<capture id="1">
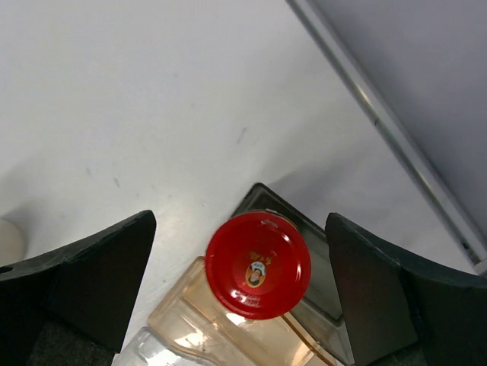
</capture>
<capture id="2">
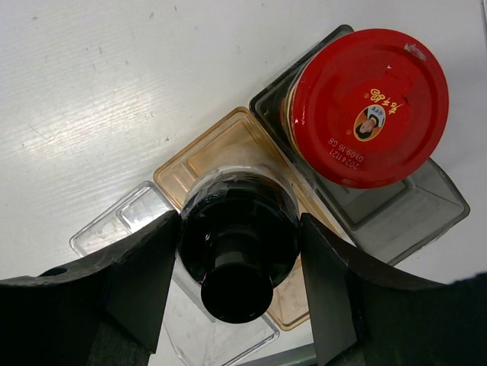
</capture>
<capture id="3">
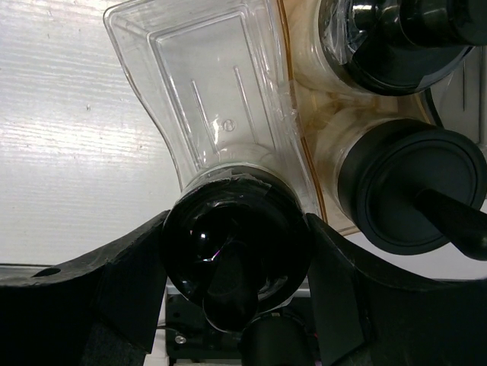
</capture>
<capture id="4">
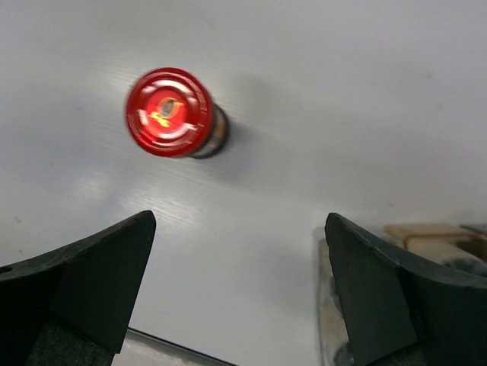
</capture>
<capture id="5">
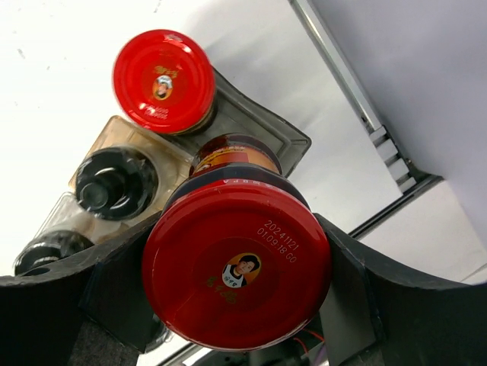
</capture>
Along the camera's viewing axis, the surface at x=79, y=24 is 305 millimetres out.
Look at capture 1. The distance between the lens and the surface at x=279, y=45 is 317 millimetres.
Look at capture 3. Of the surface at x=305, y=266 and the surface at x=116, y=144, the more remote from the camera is the surface at x=116, y=144.
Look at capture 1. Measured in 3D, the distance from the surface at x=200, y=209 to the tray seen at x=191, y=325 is 125 millimetres.
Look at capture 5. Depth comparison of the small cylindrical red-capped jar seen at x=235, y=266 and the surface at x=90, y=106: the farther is the surface at x=90, y=106.
